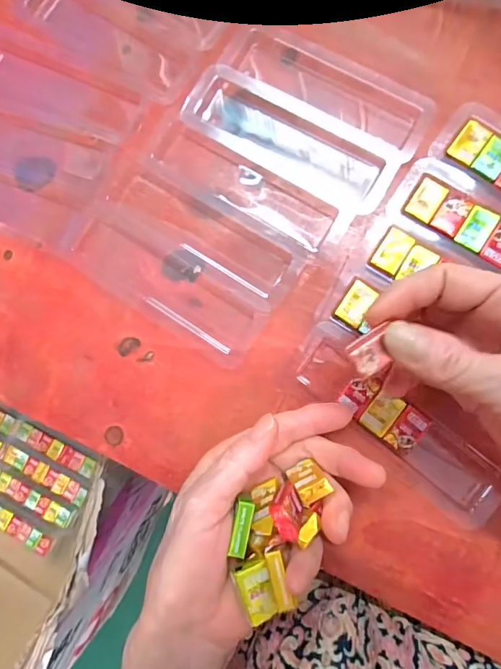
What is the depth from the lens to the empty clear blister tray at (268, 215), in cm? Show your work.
Edges: (357, 63), (134, 307)
True span across the view ≈ 21.0 cm
Span in the image = √((357 − 134)² + (307 − 63)²) = 331 px
Focal length ≈ 420 px
Depth = focal length × true span ÷ span in the image = 420 × 21.0 ÷ 331 = 26.6 cm
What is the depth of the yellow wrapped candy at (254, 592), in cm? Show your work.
Edges: (245, 562), (267, 621)
True span across the view ≈ 2.9 cm
Span in the image = √((267 − 245)² + (621 − 562)²) = 63 px
Depth = focal length × true span ÷ span in the image = 420 × 2.9 ÷ 63 = 19.3 cm
